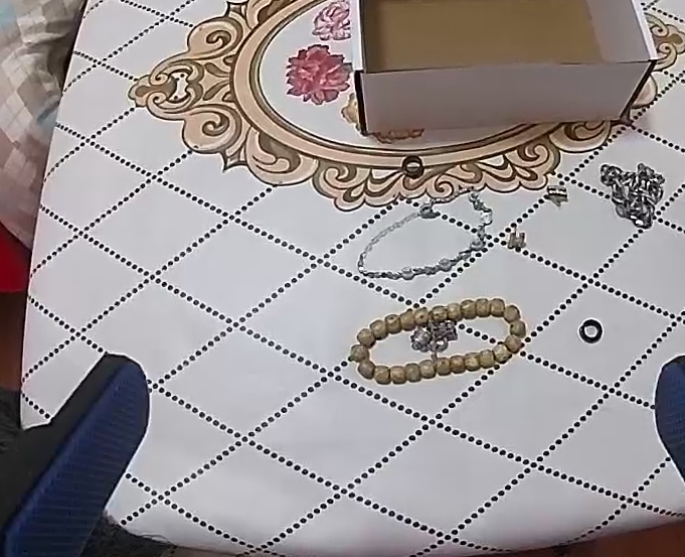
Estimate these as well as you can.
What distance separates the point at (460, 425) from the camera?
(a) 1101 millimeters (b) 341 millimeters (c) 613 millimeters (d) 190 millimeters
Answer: b
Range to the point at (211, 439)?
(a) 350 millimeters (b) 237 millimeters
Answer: a
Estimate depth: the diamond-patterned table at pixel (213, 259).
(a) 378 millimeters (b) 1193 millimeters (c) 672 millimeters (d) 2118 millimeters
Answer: a
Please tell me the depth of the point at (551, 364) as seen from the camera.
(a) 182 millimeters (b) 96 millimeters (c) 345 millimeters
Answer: c
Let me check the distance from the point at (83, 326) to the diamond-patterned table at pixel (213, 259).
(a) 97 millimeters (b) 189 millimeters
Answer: a
